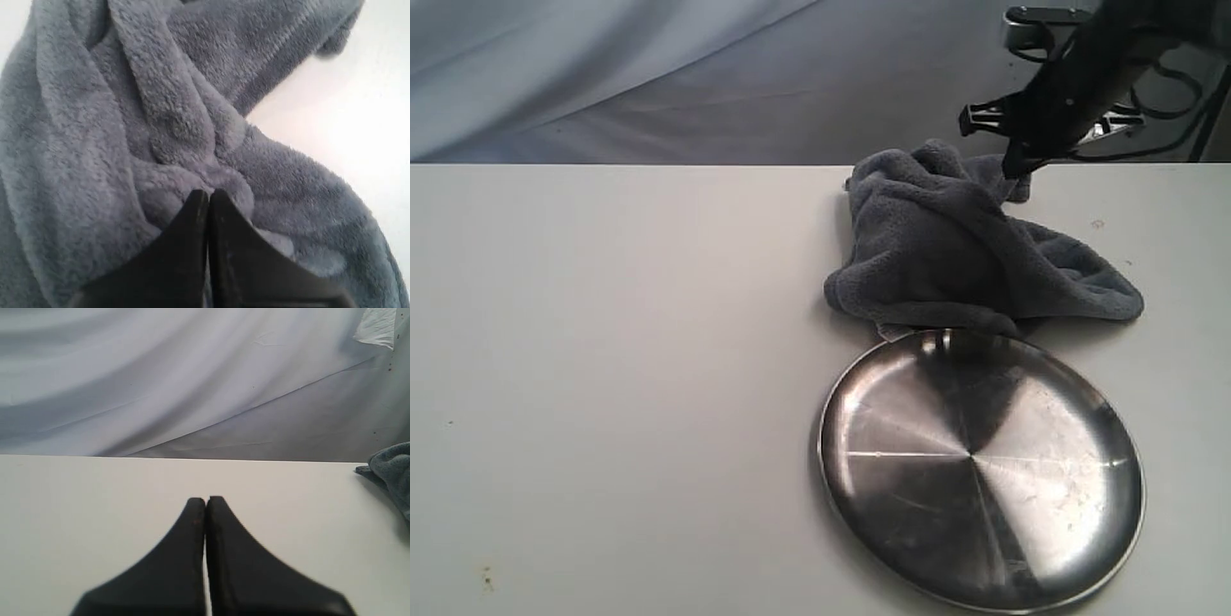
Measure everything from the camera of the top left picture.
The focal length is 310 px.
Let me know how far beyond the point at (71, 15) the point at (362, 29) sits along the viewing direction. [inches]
2.5
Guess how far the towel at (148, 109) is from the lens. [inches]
7.0
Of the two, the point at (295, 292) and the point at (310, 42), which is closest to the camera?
point at (295, 292)
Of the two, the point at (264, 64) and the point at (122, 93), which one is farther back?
point at (264, 64)
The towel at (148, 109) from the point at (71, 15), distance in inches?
2.5
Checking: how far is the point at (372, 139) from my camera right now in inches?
8.9
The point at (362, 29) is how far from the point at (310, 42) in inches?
2.7
